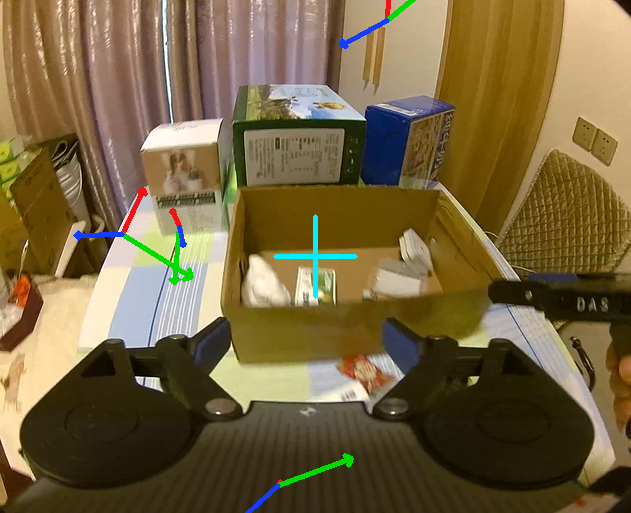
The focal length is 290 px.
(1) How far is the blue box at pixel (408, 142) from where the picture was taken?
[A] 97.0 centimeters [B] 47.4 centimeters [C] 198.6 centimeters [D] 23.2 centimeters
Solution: B
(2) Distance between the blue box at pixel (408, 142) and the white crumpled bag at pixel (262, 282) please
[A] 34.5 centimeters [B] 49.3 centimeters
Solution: A
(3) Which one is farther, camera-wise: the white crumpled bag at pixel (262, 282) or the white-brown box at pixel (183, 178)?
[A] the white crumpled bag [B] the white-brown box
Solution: B
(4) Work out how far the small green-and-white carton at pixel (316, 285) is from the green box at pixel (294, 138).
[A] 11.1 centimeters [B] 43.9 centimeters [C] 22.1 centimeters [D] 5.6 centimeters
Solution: C
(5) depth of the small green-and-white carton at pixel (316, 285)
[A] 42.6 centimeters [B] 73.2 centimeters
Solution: A
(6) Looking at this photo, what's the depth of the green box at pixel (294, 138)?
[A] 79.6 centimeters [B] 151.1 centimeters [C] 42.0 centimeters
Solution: C
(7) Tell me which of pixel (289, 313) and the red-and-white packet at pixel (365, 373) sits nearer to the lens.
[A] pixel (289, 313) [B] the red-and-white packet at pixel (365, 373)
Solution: A
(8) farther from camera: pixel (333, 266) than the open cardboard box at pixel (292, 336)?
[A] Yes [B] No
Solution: A
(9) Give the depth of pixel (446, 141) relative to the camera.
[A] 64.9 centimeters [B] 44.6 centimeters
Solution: A
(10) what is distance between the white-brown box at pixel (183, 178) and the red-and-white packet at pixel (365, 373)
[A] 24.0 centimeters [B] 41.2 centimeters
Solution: B
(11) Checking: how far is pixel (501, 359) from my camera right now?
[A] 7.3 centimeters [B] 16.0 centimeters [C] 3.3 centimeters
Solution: A
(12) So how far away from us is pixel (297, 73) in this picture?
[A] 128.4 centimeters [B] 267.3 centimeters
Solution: A
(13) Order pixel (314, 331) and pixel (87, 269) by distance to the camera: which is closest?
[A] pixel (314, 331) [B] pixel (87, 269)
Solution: A
